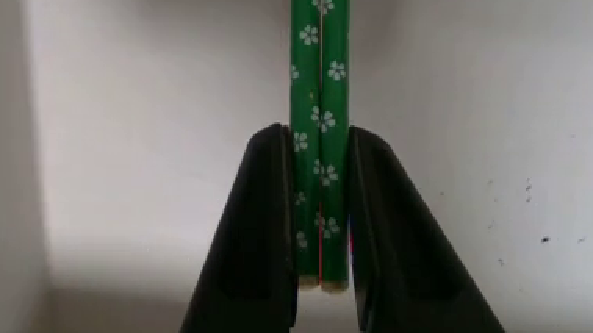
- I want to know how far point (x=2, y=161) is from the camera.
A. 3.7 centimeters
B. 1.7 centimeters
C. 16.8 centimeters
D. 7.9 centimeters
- C.
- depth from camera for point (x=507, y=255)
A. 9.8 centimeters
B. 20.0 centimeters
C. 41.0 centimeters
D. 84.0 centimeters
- B.
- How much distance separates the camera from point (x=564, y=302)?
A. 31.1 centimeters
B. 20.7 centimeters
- B.
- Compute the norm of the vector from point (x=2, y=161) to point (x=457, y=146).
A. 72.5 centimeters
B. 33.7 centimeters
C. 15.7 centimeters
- C.
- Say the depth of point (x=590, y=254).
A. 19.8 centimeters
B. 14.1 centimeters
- A.
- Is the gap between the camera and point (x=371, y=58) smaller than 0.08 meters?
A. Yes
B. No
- B.
